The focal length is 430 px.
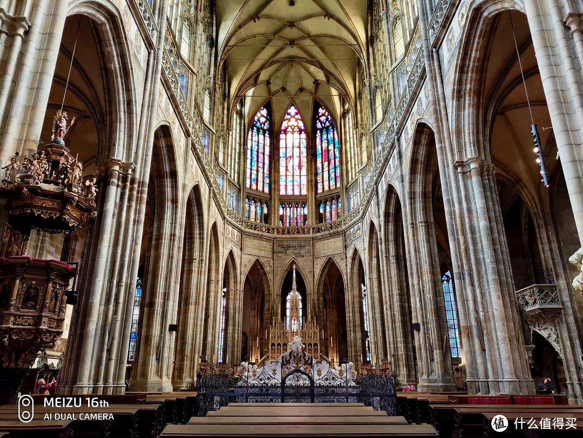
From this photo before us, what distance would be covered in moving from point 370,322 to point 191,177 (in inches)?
476

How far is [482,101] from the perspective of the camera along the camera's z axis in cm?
1157

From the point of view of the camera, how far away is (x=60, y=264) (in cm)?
639

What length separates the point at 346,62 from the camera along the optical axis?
29188 millimetres

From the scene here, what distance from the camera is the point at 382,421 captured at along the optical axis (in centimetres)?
405

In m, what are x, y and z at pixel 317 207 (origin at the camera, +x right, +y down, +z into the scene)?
(1.93, -0.82, 31.64)

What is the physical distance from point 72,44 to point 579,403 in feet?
61.3

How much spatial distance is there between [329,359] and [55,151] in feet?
75.1

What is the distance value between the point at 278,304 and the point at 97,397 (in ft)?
71.4

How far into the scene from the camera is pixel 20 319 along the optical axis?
19.3 feet

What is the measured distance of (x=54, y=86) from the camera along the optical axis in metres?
14.0

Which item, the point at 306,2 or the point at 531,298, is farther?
the point at 306,2

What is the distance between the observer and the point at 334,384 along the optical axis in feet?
63.9

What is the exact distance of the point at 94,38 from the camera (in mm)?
10977

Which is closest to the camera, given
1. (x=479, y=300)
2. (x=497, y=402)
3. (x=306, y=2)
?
(x=497, y=402)

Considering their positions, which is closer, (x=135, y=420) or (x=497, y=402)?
(x=135, y=420)

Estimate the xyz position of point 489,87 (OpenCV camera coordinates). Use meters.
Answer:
(5.85, -3.86, 12.63)

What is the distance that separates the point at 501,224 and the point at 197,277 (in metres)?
13.2

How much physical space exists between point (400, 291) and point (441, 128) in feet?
29.6

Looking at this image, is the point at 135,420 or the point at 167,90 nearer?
the point at 135,420

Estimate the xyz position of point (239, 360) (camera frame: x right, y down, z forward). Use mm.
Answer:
(-3123, 8550, 25953)

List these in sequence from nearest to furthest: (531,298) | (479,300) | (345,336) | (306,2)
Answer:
(479,300) < (531,298) < (306,2) < (345,336)

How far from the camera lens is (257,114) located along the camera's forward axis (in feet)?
108
